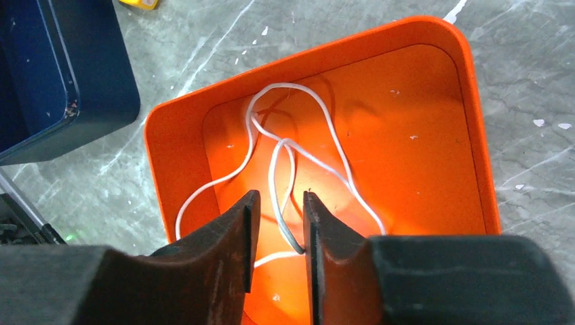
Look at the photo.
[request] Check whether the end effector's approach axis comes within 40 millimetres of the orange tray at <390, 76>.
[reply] No.
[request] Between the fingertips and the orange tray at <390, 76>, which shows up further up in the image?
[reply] In the image, the orange tray at <390, 76> appears further up.
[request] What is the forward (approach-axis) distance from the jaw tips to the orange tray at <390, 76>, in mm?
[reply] 71 millimetres ahead.
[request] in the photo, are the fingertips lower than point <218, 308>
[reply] No.
